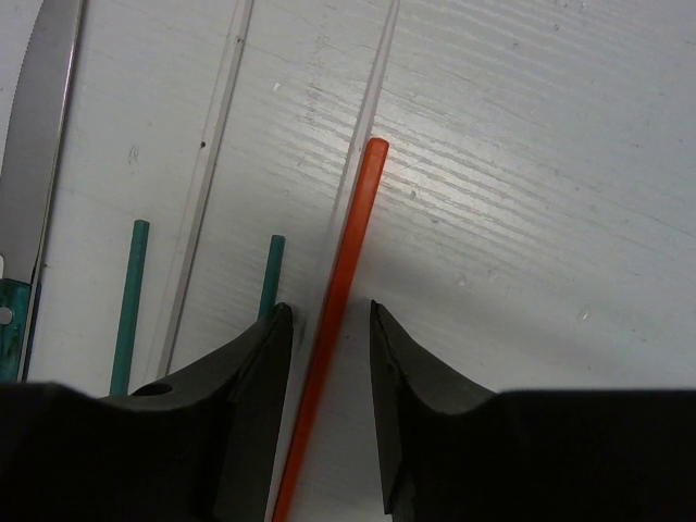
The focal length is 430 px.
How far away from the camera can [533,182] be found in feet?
0.473

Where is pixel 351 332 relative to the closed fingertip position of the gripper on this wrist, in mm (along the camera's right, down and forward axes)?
(8, 6, 2)

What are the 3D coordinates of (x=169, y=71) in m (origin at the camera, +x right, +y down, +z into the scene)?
(-0.061, -0.066, 0.143)

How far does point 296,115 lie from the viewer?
0.471 feet

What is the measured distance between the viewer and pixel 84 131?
145 mm

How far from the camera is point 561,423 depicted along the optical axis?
3.2 cm

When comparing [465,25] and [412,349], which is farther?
[465,25]

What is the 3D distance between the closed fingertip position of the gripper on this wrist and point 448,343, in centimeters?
4.3

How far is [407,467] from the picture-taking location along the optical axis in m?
0.063

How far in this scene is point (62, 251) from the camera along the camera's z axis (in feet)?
0.493

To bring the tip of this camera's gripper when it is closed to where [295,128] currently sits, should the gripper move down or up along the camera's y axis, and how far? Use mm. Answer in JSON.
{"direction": "up", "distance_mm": 63}

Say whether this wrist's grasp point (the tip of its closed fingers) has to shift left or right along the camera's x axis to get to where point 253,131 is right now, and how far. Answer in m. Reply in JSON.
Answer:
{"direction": "left", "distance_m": 0.026}

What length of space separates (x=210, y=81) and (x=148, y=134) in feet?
0.092

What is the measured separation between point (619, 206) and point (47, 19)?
20.4 cm

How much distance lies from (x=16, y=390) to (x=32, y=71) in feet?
0.512

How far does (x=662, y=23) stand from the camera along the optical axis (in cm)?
13.8

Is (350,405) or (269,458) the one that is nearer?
(269,458)

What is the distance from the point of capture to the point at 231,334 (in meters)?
0.152

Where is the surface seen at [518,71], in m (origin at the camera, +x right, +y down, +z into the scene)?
(0.057, -0.065, 0.140)

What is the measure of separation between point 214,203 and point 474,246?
0.091 metres

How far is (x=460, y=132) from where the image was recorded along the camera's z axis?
0.143 m

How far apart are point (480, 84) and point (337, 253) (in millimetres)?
74

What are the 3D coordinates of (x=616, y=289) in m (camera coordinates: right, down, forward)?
(0.094, 0.008, 0.147)

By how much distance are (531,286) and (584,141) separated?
52 millimetres

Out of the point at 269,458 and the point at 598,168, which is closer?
the point at 269,458
